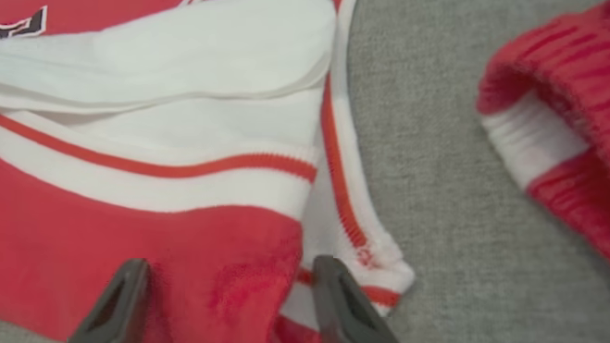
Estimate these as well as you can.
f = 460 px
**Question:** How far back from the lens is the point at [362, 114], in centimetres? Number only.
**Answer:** 12.4

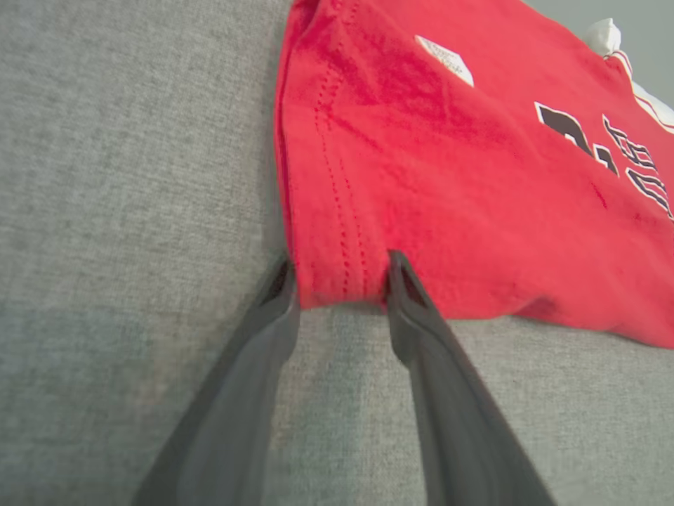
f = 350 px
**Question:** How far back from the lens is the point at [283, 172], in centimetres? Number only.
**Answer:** 10.2

